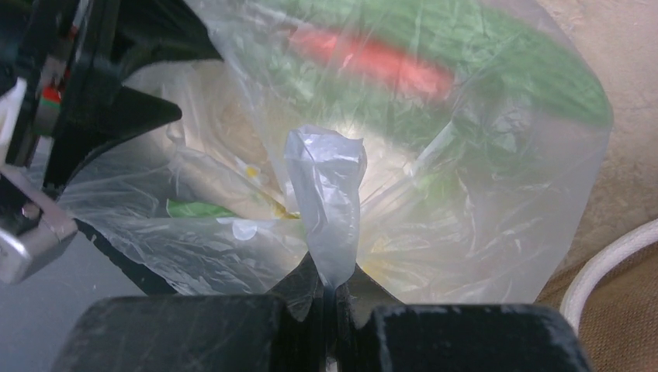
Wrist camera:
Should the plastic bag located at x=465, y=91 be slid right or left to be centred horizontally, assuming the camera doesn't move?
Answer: left
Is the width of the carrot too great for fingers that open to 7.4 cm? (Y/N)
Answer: N
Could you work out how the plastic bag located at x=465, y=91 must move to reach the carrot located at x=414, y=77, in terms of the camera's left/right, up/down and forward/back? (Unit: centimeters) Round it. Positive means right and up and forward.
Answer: [-4, 1, 0]
